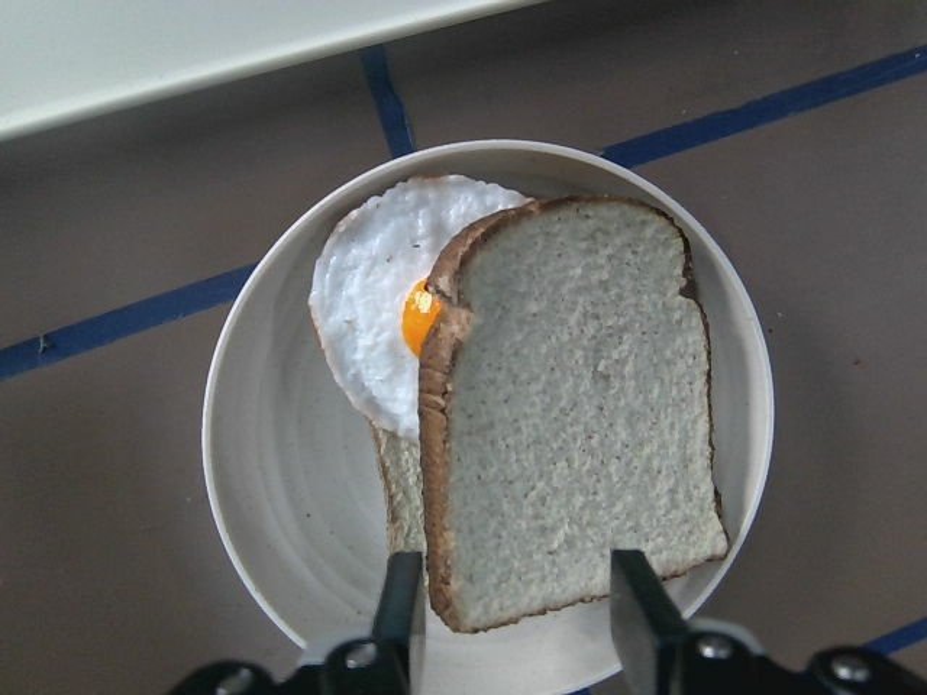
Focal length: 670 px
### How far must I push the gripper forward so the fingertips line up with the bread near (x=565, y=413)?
2.4 in

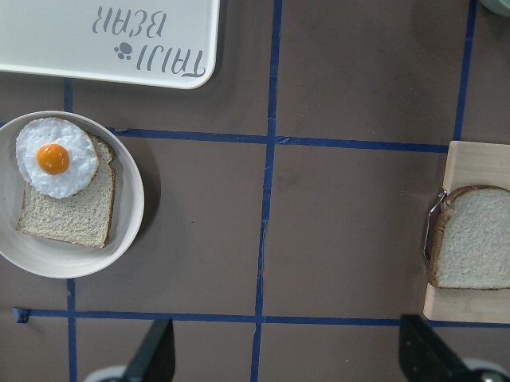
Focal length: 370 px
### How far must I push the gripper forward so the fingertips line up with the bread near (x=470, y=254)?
11.9 in

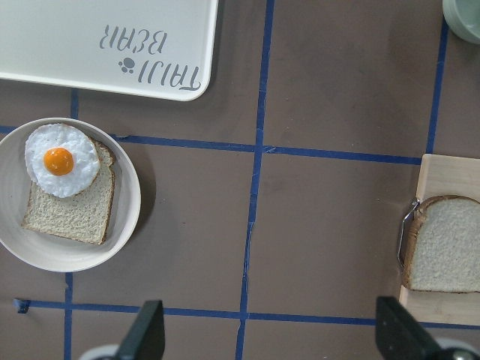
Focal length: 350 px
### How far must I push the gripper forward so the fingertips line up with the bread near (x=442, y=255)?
12.0 in

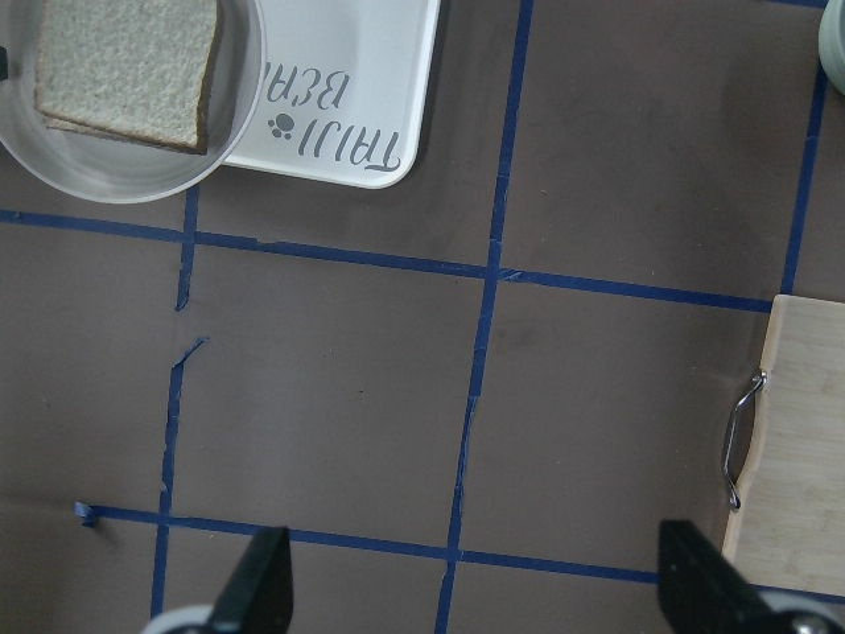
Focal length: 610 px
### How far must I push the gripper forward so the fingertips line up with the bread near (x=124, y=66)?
9.4 in

